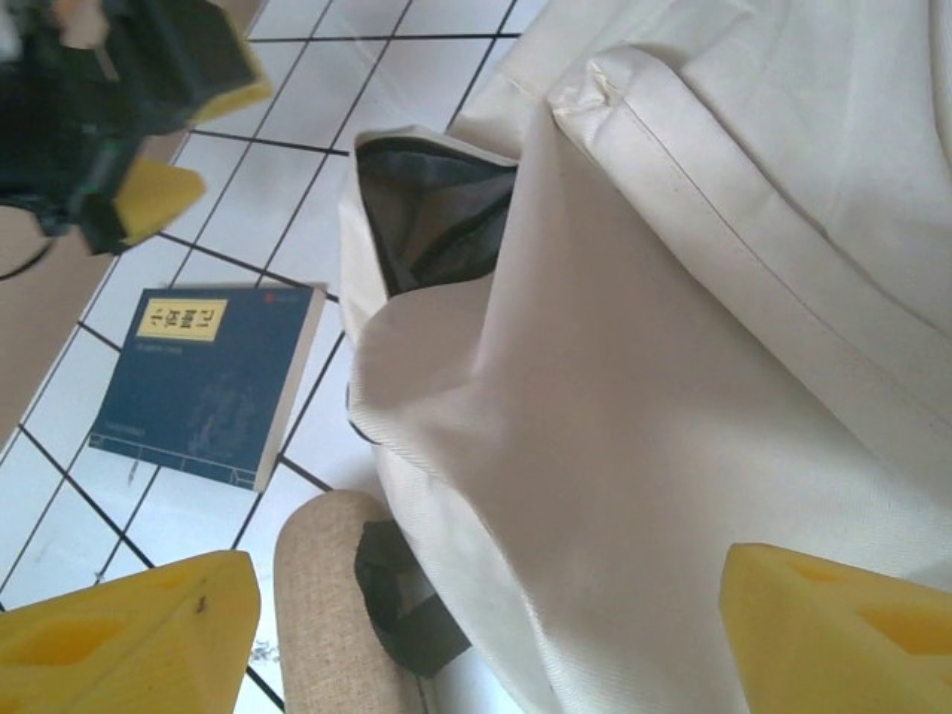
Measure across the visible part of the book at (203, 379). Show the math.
Physical span ≈ 12.9 cm
Endpoints: (176, 468), (232, 285)
Apparent span = √((232 - 176)² + (468 - 285)²) = 191 px
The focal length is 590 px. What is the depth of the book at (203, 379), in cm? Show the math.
Distance from the camera = focal length × physical span / apparent span = 590 × 12.9 / 191 = 39.8 cm
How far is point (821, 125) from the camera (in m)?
0.21
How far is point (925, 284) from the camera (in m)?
0.19
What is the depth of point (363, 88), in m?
0.43
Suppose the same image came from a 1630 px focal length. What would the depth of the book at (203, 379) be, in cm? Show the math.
Distance from the camera = focal length × physical span / apparent span = 1630 × 12.9 / 191 = 110.1 cm
